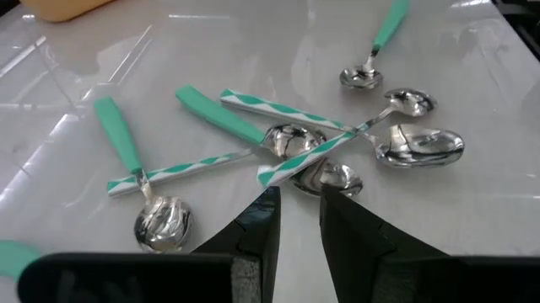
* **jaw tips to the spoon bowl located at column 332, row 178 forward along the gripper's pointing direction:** 7.7 cm.
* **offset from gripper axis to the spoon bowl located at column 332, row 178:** Right: 3.1 cm / down: 2.6 cm.
